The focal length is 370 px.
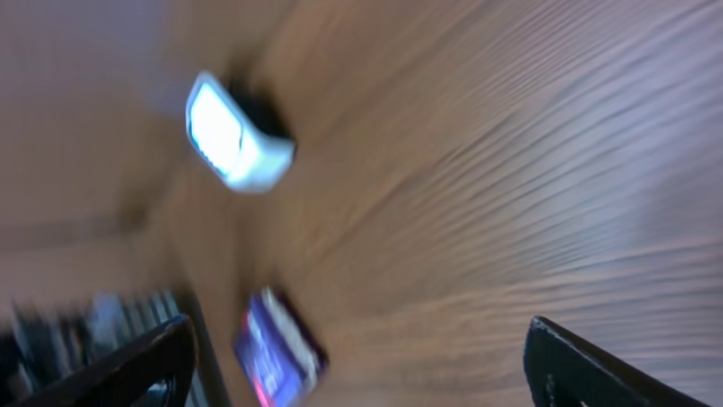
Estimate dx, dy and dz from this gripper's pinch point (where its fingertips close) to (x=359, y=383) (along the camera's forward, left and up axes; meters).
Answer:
(0.353, -0.002, -0.188)

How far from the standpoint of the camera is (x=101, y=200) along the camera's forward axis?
0.780m

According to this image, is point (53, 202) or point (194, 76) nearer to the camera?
point (194, 76)

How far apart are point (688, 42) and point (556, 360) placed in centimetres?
23.0

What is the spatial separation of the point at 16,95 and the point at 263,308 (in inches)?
15.19

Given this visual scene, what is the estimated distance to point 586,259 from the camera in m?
0.258

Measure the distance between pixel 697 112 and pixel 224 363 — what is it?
30.98 inches

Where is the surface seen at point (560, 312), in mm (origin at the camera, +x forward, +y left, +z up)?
(275, -153, -83)

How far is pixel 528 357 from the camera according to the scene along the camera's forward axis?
93 millimetres

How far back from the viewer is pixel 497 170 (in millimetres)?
293

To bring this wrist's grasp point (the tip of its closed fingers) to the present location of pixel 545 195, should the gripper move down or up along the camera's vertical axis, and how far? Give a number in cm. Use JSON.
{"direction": "up", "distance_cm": 4.0}

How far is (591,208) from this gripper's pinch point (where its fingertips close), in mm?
227

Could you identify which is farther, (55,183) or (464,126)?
(55,183)

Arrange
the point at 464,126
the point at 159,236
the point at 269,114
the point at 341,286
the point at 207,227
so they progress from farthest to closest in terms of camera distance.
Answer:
the point at 159,236 > the point at 207,227 > the point at 269,114 > the point at 341,286 > the point at 464,126

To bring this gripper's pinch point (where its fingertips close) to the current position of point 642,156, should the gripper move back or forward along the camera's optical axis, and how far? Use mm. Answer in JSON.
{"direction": "forward", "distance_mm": 133}

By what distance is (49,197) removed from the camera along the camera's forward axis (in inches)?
26.89

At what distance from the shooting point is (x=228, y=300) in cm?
67.3

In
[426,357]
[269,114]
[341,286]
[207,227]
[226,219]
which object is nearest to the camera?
[426,357]

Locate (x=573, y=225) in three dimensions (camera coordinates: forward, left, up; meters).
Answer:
(0.261, -0.154, -0.017)

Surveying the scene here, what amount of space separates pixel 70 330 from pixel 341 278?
32.8 centimetres

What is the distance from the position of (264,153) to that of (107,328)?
28.5 cm

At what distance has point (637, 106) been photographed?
0.226 m

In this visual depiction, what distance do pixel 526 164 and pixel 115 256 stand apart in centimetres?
113.5

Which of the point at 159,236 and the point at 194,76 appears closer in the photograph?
the point at 194,76

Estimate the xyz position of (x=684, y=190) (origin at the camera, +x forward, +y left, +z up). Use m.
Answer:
(0.217, -0.195, 0.007)

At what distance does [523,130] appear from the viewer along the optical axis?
0.275 metres

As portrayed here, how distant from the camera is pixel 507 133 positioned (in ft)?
0.931
